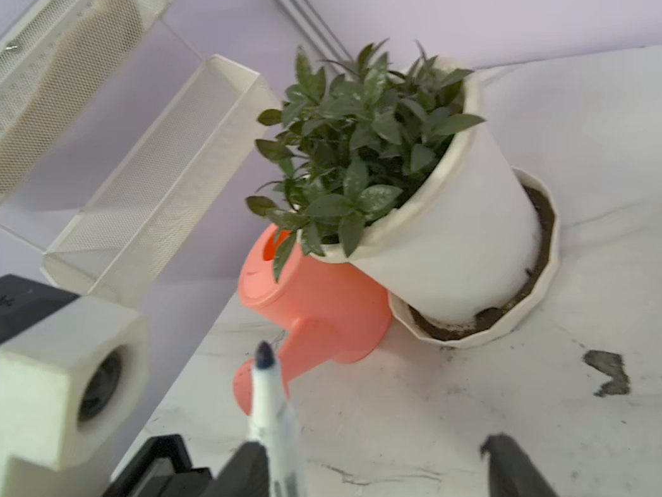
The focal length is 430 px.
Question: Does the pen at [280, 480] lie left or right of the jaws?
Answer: left

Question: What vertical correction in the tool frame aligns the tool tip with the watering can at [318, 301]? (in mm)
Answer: down by 129

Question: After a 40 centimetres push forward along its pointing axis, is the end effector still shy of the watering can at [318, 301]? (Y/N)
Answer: N

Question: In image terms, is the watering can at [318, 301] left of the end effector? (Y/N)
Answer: Y

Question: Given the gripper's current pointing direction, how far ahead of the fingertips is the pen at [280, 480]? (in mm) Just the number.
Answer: 6

